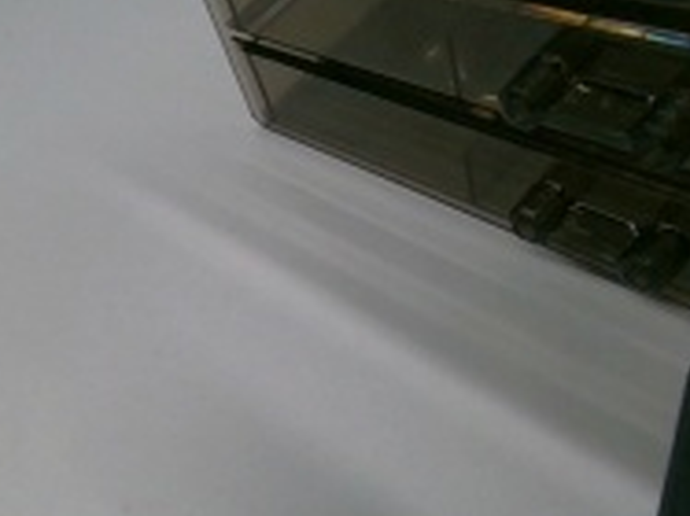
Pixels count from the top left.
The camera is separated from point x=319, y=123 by 23.3 cm.
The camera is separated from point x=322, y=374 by 19.5 cm.
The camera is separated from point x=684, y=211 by 16.5 cm.
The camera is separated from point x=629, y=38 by 14.5 cm.
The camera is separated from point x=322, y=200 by 23.1 cm.
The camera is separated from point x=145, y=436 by 19.7 cm.
